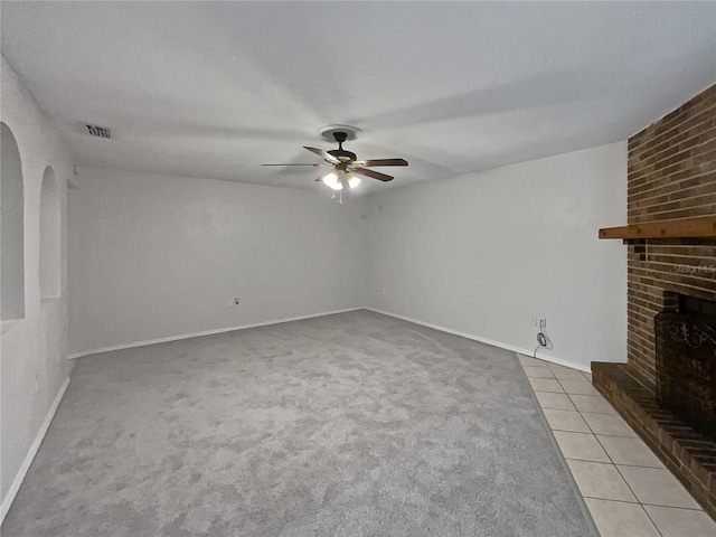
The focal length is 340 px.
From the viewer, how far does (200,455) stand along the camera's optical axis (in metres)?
2.13

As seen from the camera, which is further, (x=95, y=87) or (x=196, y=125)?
(x=196, y=125)

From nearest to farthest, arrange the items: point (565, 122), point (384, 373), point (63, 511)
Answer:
point (63, 511) < point (565, 122) < point (384, 373)

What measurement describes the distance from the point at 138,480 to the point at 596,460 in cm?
269

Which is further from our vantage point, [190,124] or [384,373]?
[384,373]

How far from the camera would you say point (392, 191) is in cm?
572

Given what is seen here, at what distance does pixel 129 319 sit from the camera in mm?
4285

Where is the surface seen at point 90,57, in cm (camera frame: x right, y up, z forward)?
(-135, 107, 172)

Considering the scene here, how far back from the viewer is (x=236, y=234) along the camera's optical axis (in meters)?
5.08

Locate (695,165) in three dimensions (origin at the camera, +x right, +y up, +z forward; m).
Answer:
(2.26, 0.69, 2.29)

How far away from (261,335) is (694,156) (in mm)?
4720

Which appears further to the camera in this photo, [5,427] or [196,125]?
[196,125]

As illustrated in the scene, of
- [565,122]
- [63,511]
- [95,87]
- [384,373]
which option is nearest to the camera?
[63,511]

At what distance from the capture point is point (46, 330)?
255cm

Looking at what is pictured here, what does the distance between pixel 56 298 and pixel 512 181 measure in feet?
15.5

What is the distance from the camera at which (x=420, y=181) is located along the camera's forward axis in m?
5.12

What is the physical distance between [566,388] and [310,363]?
2.47m

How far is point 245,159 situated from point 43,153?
167 centimetres

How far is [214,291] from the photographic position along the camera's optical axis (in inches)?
194

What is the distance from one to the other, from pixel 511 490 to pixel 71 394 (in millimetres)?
3503

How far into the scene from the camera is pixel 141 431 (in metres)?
2.40

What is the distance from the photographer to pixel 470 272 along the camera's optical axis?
14.9ft

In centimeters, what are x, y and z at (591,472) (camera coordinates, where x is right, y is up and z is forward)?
(134, -117, 196)
